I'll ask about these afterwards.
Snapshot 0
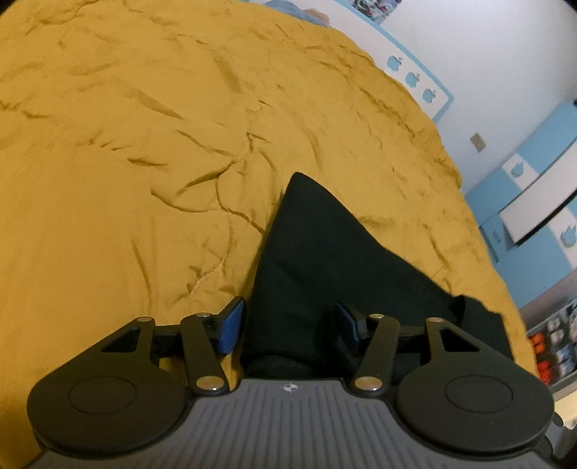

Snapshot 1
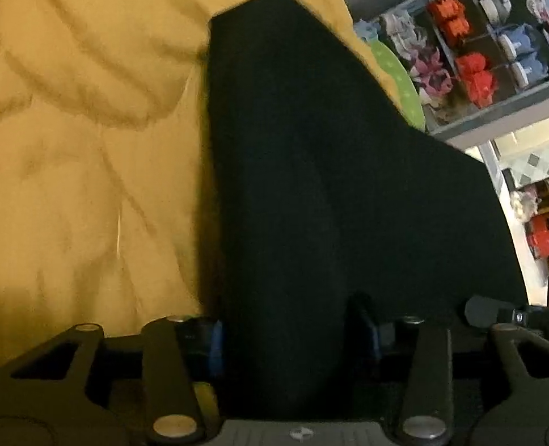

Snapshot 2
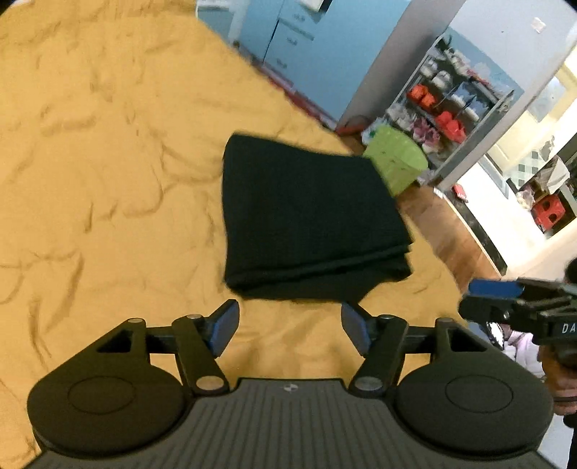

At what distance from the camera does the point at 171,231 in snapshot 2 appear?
Around 26.5 cm
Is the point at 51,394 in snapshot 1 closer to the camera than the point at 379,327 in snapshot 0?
Yep
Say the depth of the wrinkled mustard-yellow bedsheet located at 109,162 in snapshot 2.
Around 27.4 cm
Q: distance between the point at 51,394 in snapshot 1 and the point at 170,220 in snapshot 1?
Around 7.4 cm
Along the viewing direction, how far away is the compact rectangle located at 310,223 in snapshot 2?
Around 28.0 cm
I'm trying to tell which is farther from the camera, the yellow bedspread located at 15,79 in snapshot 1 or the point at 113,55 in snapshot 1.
The point at 113,55 in snapshot 1
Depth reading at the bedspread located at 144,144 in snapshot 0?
Around 16.9 cm
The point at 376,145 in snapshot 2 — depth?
Around 111.5 cm
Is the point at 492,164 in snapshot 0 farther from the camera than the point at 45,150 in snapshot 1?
Yep
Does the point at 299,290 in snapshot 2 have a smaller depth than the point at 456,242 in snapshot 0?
Yep
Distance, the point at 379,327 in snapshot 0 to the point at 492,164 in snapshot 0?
Around 245.0 cm
